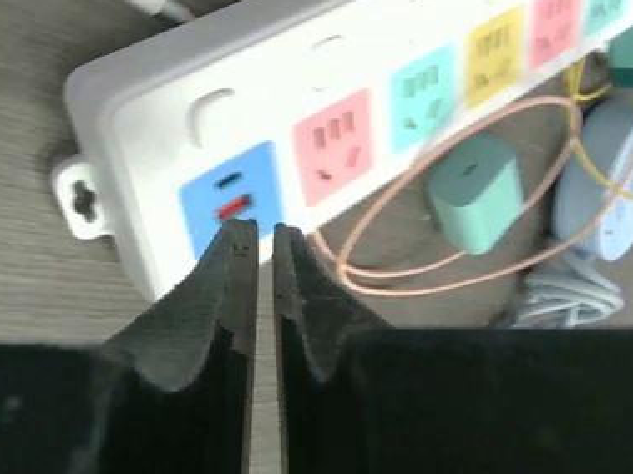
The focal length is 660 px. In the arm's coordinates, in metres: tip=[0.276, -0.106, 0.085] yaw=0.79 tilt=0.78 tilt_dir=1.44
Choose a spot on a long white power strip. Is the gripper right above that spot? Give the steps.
Long white power strip: pixel (278, 107)
Spot straight below the gripper: (170, 174)
Error right in the picture ≈ 0.037 m
Error up in the picture ≈ 0.011 m
Picture right, in the arm's axes = (cos(yaw), sin(yaw)) = (cos(0.79), sin(0.79)) = (0.704, 0.710)
Picture up, in the arm's axes = (-sin(yaw), cos(yaw)) = (-0.710, 0.704)
Move = error right × picture right + error up × picture up = 0.037 × (0.704, 0.710) + 0.011 × (-0.710, 0.704) = (0.018, 0.034) m
Target = tip + move = (0.276, -0.106) + (0.018, 0.034) = (0.294, -0.072) m
Distance to move = √(0.018² + 0.034²) = 0.038 m
Lined up (within 0.02 m)? 0.038 ≥ 0.02, so no
